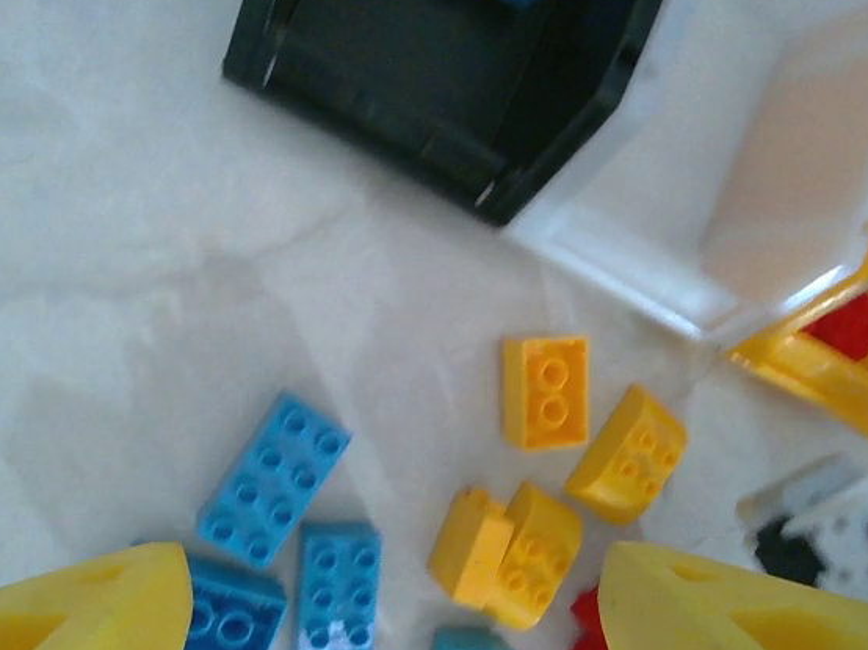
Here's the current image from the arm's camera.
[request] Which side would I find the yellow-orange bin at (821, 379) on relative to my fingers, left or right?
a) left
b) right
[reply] b
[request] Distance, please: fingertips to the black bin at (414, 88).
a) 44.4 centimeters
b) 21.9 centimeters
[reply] b
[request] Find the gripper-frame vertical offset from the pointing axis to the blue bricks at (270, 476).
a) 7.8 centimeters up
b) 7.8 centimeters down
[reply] b
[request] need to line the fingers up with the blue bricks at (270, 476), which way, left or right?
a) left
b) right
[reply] a
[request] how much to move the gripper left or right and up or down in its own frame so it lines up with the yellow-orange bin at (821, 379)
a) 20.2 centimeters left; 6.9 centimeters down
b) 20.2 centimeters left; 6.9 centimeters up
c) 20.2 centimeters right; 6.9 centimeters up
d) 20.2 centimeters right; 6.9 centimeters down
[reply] d
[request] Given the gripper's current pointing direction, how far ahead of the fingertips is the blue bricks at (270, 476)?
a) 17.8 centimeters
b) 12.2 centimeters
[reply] b
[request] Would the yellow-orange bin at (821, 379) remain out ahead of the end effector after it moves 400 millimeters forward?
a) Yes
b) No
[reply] b
